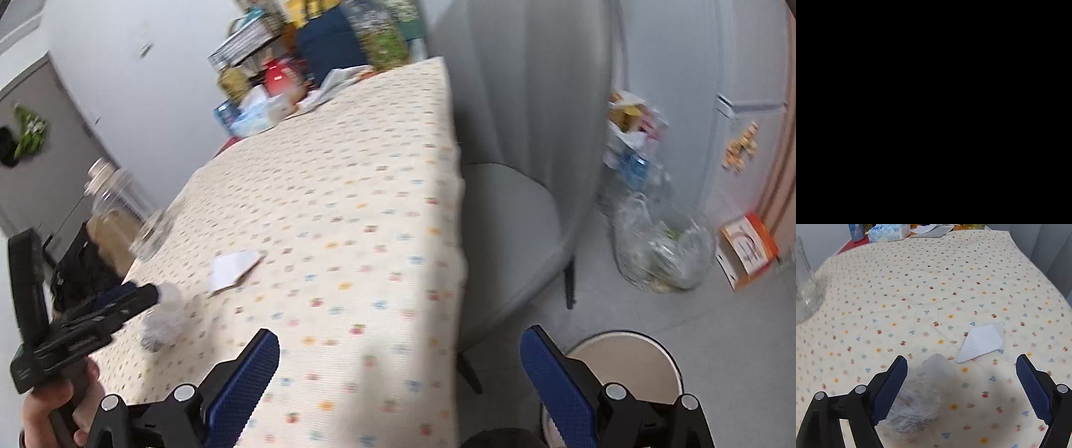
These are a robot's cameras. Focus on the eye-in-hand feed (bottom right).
Would you say the folded white paper seen at x=983, y=341 lies more than 30 centimeters from where the camera is?
(A) No
(B) Yes

A

Would you say point x=941, y=257 lies more than 17 centimeters from where the camera is?
(A) Yes
(B) No

A

Would you say the flower-print tablecloth seen at x=922, y=283 lies more than 20 centimeters from where the camera is?
(A) Yes
(B) No

A

Would you say point x=1006, y=438 lies more than 20 centimeters from where the camera is?
(A) No
(B) Yes

A

